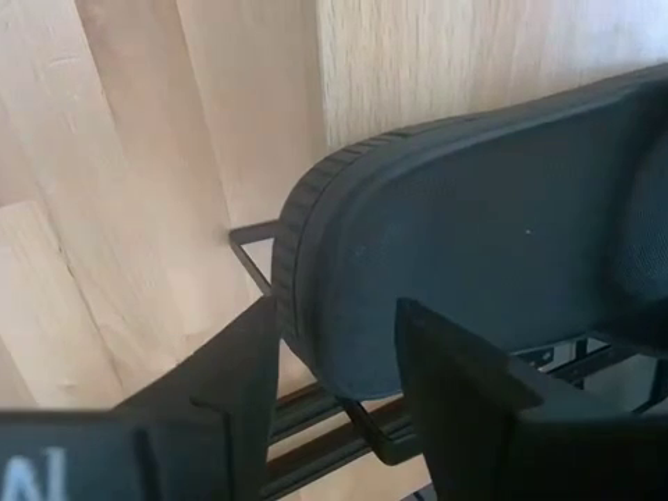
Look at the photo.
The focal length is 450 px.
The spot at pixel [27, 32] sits 0.198 m from the camera.
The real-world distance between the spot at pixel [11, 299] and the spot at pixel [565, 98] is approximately 0.266 m.
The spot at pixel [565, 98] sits 0.127 m from the camera.
